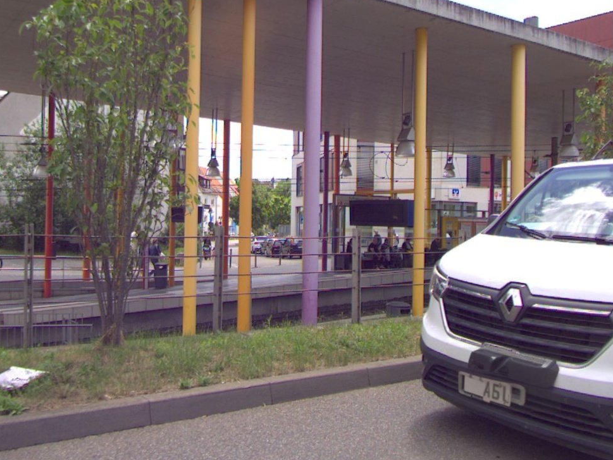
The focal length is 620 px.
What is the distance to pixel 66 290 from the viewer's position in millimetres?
20694

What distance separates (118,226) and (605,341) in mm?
3462

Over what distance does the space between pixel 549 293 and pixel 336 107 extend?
19.0 metres

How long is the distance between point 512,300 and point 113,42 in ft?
11.6

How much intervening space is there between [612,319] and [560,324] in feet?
0.91

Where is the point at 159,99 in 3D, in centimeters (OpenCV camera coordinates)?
(-121, -103, 496)

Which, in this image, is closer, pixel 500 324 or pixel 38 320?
pixel 500 324

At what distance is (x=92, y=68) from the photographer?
481 cm

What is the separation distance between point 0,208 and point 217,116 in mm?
15175

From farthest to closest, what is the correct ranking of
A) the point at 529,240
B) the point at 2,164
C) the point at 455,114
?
the point at 2,164 > the point at 455,114 > the point at 529,240

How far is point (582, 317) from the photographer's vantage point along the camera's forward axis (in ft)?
13.6

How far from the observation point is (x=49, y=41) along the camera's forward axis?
4.56 m

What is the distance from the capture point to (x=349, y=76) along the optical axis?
1805cm

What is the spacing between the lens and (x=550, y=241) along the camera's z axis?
4.91m

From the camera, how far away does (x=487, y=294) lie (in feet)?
15.5

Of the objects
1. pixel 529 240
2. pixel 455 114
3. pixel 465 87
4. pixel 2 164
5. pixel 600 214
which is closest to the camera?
pixel 529 240

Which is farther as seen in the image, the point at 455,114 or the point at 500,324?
the point at 455,114

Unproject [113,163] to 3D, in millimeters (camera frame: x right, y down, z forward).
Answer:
(-1756, -579, 5456)

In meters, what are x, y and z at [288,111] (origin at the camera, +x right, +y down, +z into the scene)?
(-0.74, -4.36, 23.75)

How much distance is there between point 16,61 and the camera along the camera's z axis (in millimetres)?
16284

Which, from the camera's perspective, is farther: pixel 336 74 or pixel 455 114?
pixel 455 114

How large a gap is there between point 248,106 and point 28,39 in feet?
20.8

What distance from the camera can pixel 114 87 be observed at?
5.20 m
